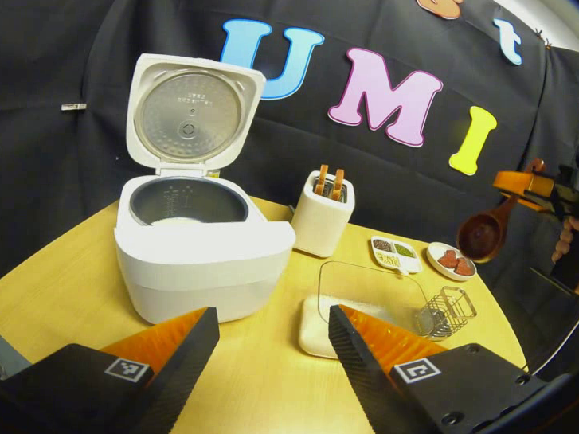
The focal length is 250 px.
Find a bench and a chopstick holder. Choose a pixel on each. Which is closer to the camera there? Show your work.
Bench: at (253, 389), depth ~ 24.9 cm
Chopstick holder: at (322, 215), depth ~ 55.1 cm
Comparison: 24.9 < 55.1
Closer to the camera: bench
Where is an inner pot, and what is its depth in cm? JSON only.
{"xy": [185, 202], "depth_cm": 51.4}
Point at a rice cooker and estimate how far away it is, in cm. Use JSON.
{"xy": [201, 254], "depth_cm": 25.3}
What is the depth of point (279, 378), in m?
0.275
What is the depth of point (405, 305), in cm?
47.1
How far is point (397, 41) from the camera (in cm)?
60.0
